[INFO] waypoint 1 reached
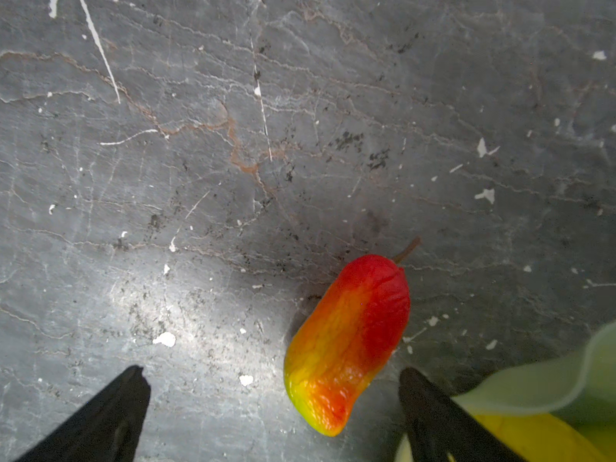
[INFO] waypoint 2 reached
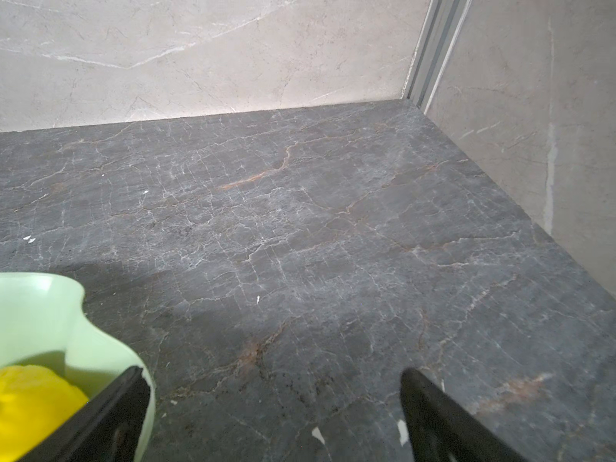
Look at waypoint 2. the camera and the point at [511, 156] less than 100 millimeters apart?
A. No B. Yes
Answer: A.
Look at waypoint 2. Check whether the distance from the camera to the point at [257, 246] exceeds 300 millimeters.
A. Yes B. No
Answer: B.
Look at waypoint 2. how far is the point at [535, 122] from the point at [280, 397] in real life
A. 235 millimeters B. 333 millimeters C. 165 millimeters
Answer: B.
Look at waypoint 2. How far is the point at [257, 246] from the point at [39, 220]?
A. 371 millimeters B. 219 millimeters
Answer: B.
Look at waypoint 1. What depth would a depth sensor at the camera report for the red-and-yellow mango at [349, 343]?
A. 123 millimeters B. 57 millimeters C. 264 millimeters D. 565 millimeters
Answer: A.
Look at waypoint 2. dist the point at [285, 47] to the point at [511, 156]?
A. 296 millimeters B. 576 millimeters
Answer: A.
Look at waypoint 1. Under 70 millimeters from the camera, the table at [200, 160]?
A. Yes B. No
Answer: B.
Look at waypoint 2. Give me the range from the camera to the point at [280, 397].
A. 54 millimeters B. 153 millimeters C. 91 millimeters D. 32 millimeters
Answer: B.
